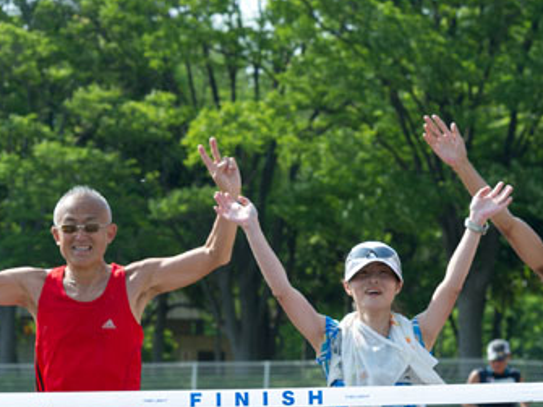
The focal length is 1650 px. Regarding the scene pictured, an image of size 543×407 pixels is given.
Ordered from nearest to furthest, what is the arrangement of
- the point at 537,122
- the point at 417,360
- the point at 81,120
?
the point at 417,360 → the point at 537,122 → the point at 81,120

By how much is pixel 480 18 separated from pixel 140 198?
1354cm

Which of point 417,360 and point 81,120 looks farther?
point 81,120

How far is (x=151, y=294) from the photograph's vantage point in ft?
23.6

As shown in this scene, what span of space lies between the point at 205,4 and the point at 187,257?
39775 millimetres

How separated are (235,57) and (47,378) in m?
41.3

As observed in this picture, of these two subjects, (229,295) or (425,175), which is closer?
(425,175)

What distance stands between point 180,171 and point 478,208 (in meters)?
45.3

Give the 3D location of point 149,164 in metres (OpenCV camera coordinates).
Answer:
(-3.88, -1.24, 52.54)

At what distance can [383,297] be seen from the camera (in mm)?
6904

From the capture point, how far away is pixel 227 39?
4729 cm

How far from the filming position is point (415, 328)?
7061 mm

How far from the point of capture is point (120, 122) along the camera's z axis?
48093 mm

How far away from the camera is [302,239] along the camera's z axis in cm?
5873

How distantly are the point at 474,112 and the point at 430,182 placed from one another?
92.9 inches

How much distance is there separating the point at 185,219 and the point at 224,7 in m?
6.94

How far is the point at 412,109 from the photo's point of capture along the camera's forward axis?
140 ft

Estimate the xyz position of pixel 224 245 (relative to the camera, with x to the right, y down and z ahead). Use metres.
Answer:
(-0.20, 0.18, 7.17)

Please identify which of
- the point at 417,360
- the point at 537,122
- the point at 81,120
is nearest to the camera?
the point at 417,360

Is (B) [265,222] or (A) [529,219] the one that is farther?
(B) [265,222]

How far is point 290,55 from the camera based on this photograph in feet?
157

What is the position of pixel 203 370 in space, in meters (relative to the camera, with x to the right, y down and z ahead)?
(-1.85, 4.54, 44.62)

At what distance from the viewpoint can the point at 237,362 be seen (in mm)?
46679
